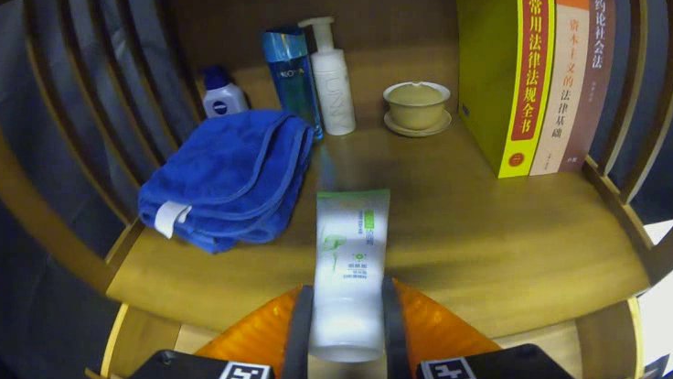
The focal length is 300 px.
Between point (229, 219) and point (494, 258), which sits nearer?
point (494, 258)

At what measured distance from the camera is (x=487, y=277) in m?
0.211

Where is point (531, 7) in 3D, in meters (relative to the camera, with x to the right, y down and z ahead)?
(0.159, -0.167, 0.160)

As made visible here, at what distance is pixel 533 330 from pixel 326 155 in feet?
1.093

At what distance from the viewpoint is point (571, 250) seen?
0.669 feet

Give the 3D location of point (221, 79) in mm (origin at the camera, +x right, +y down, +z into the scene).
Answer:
(-171, -183, 391)

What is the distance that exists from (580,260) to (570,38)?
0.227 meters

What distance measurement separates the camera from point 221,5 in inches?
12.97

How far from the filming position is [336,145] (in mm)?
413

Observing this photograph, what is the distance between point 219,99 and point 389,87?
253 mm

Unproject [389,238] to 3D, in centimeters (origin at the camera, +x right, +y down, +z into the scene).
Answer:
(4.7, 5.1, 26.6)

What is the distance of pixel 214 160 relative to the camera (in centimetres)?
28.1

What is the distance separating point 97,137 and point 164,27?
225 mm

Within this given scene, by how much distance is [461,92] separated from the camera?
389 mm

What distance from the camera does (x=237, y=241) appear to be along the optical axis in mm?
283

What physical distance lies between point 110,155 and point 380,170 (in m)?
0.329

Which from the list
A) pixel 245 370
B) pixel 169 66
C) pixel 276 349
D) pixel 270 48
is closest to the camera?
pixel 245 370

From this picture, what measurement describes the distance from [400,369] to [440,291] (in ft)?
0.523

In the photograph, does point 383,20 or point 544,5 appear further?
point 383,20

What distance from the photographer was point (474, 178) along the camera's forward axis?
0.308 metres

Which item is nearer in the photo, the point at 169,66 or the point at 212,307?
the point at 212,307

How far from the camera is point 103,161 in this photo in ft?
0.877

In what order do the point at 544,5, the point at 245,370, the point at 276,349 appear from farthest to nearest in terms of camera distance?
the point at 544,5 → the point at 276,349 → the point at 245,370
